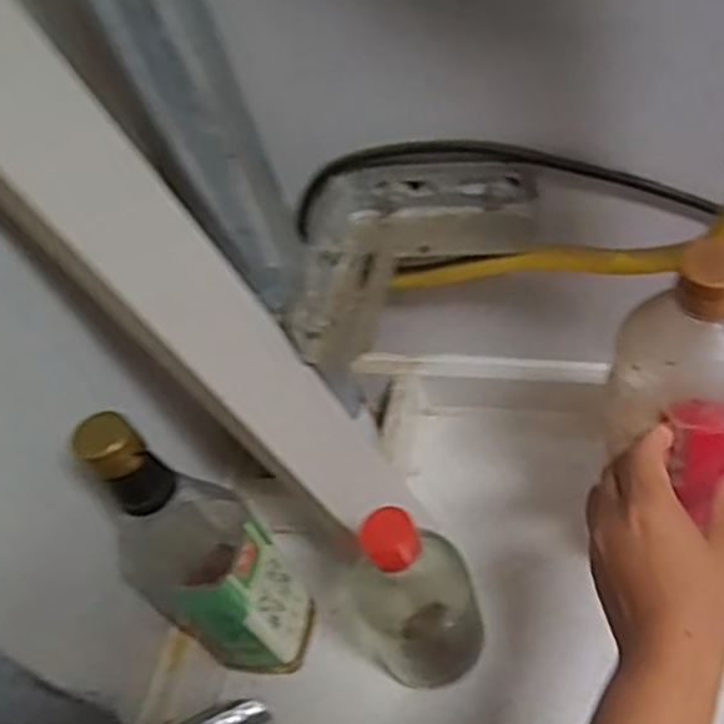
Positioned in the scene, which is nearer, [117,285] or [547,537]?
[117,285]

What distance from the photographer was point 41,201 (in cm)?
40.8

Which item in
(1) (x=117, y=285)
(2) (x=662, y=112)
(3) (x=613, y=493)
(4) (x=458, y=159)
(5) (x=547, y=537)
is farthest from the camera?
(5) (x=547, y=537)

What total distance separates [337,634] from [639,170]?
0.39m

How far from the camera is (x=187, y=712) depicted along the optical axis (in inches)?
23.38

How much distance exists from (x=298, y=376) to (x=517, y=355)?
0.675 feet

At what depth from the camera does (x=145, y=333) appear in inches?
17.89

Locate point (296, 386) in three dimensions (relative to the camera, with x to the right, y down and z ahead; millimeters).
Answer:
(-34, 17, 525)

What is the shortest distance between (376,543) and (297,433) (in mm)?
90

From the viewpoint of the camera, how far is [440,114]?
1.840 feet

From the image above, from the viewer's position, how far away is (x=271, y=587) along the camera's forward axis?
1.832 ft

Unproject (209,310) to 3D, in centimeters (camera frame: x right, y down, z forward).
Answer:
(-7.4, -2.5, 47.6)

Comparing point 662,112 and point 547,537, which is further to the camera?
point 547,537

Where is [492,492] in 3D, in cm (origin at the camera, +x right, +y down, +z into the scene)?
(10.9, 10.7, 66.5)

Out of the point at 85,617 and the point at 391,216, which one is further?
the point at 391,216

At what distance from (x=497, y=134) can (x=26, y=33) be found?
0.27 metres

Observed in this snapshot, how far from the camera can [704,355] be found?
407mm

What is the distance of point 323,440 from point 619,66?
290mm

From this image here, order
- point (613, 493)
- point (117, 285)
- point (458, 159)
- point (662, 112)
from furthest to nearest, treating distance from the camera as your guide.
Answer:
1. point (458, 159)
2. point (662, 112)
3. point (117, 285)
4. point (613, 493)

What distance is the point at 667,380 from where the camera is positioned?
0.41 metres

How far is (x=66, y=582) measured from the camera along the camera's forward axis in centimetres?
50.1

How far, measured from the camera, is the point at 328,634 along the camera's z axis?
2.044ft

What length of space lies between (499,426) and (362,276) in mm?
218
